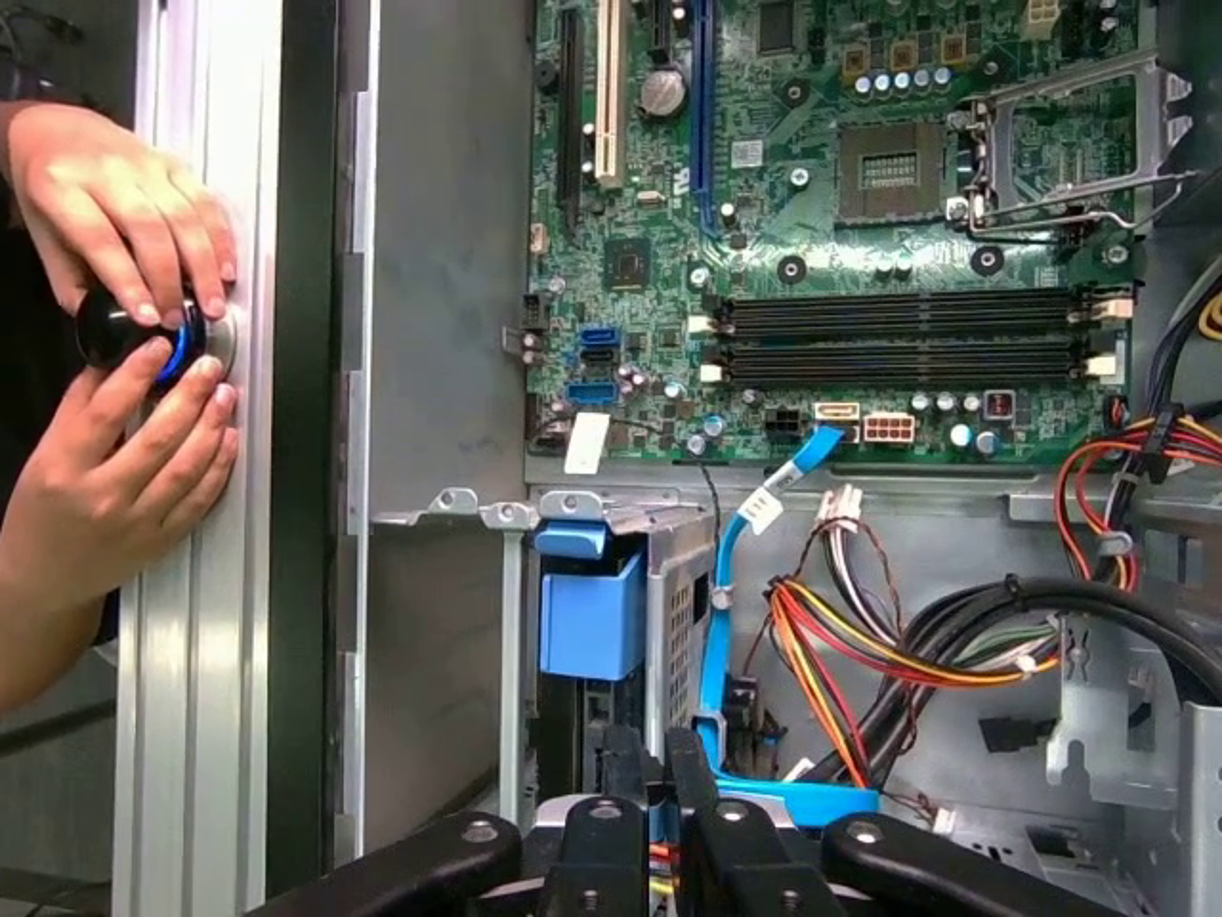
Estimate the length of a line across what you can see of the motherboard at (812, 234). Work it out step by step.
True size ≈ 24.6 cm
Endpoints: (531, 234), (1138, 234)
Apparent size = 1138 − 531 = 607 px
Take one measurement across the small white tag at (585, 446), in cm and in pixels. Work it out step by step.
True size ≈ 2.5 cm
Endpoints: (578, 474), (594, 413)
Apparent size = √((594 − 578)² + (474 − 413)²) = 63 px
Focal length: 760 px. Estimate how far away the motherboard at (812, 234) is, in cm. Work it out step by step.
Distance = focal length × true size / apparent size = 760 × 24.6 / 607 = 30.8 cm
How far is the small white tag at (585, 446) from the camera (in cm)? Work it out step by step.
Distance = focal length × true size / apparent size = 760 × 2.5 / 63 = 30.2 cm
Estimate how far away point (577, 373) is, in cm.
34.8
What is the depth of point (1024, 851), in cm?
29.2
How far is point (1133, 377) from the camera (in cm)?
28.4
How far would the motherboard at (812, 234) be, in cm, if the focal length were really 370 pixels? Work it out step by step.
Distance = focal length × true size / apparent size = 370 × 24.6 / 607 = 15.0 cm
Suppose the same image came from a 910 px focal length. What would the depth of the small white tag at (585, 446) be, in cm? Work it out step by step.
Distance = focal length × true size / apparent size = 910 × 2.5 / 63 = 36.1 cm
